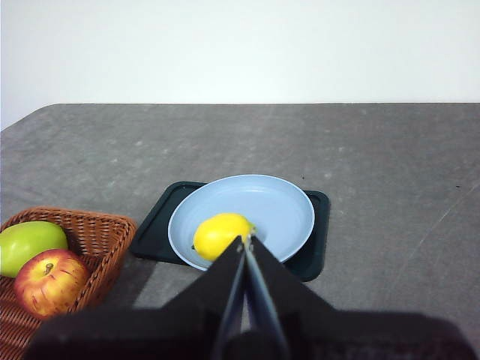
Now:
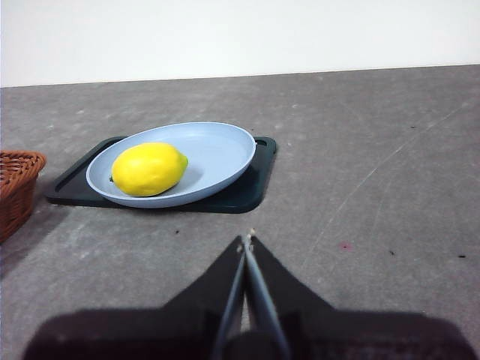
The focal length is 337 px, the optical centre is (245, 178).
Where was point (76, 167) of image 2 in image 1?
[152, 218]
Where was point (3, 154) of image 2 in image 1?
[96, 218]
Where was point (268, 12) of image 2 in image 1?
[315, 47]
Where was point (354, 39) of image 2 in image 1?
[399, 74]
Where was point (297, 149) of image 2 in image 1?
[348, 207]
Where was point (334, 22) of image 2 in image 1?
[380, 58]
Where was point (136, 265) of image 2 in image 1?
hidden
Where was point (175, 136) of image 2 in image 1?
[236, 188]
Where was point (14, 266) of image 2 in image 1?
hidden
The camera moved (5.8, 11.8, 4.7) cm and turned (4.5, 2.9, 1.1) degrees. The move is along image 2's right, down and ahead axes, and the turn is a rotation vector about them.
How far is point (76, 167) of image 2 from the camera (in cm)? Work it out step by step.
In image 1: (152, 218)
Lens distortion: small
With the camera's turn undone = (152, 218) rotated by (-4.5, -2.9, -1.1) degrees = (133, 248)
Parallax in y = 248 - 167 = 81 px
Pixels from centre = 248 - 178 = 70 px
Depth = (focal length * move down - pixels from centre * move ahead) / parallax = (337 * 11.8 - 70 * 4.7) / 81 = (3976.6 - 329) / 81 = 3647.6 / 81 = 45.0 cm
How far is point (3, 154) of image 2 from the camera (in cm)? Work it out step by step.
In image 1: (96, 218)
Lens distortion: small
With the camera's turn undone = (96, 218) rotated by (-4.5, -2.9, -1.1) degrees = (74, 250)
Parallax in y = 250 - 154 = 96 px
Pixels from centre = 250 - 178 = 72 px
Depth = (focal length * move down - pixels from centre * move ahead) / parallax = (337 * 11.8 - 72 * 4.7) / 96 = (3976.6 - 338.4) / 96 = 3638.2 / 96 = 37.9 cm
